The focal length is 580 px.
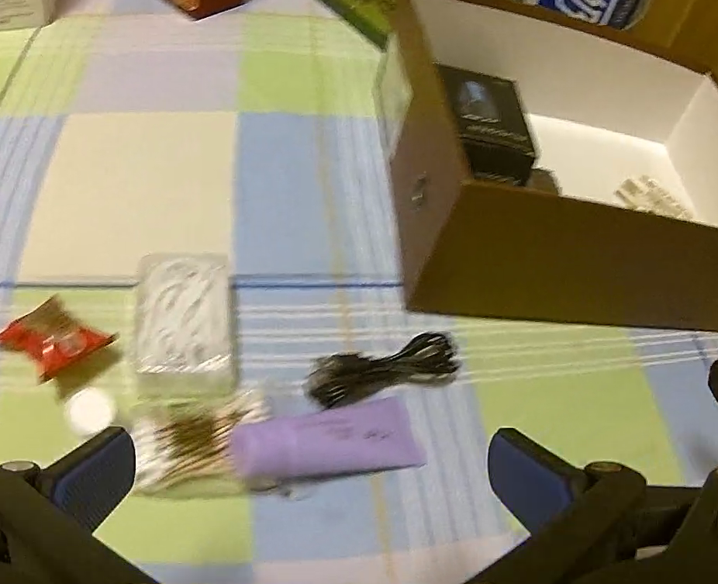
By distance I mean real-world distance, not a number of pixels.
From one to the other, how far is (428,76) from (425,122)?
3.1 centimetres

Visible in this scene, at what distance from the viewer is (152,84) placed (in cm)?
46.0

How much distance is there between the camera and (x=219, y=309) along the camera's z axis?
0.329 m

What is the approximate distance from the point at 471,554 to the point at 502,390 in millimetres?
111

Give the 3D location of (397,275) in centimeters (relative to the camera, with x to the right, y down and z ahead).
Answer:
(2.6, -1.1, 39.8)

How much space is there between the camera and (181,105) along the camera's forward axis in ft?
1.479

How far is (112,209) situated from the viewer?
377 mm

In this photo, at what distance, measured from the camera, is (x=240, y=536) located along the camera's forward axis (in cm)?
27.6

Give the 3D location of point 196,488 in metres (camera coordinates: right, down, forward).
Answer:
(-0.085, 0.104, 0.286)

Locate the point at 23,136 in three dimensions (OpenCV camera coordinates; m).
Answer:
(-0.268, -0.126, 0.398)

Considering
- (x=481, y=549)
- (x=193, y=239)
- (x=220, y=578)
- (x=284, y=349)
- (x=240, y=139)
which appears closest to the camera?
(x=220, y=578)

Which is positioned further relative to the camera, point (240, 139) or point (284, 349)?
point (240, 139)

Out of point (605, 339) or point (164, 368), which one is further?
point (605, 339)

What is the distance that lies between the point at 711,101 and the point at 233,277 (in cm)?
49.9

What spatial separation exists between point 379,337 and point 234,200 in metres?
0.144

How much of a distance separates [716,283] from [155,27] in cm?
55.3

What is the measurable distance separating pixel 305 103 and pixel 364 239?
15.4 centimetres

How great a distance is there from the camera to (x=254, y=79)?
49.0 centimetres

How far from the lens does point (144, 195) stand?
1.280 ft

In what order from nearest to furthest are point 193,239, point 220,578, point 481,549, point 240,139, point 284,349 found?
point 220,578 → point 481,549 → point 284,349 → point 193,239 → point 240,139

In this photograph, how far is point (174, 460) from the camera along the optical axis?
0.891 feet

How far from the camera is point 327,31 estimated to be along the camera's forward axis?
561 mm

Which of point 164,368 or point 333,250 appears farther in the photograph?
point 333,250
